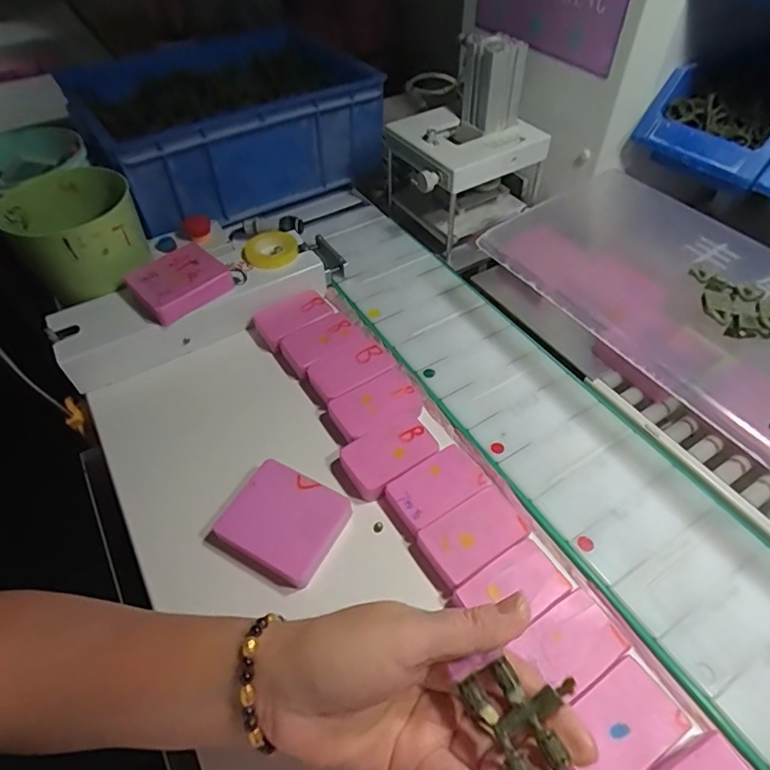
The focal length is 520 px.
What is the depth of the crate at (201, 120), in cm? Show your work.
Endpoints: (89, 154), (384, 82)
True size ≈ 38.2 cm
Apparent size = √((384 − 89)² + (154 − 82)²) = 304 px
Distance = focal length × true size / apparent size = 520 × 38.2 / 304 = 65.3 cm
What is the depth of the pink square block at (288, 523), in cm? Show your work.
Endpoints: (235, 494), (329, 552)
True size ≈ 8.0 cm
Apparent size = √((329 − 235)² + (552 − 494)²) = 110 px
Distance = focal length × true size / apparent size = 520 × 8.0 / 110 = 37.8 cm
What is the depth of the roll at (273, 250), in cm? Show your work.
Endpoints: (241, 250), (298, 250)
True size ≈ 5.8 cm
Apparent size = 298 − 241 = 57 px
Distance = focal length × true size / apparent size = 520 × 5.8 / 57 = 52.9 cm
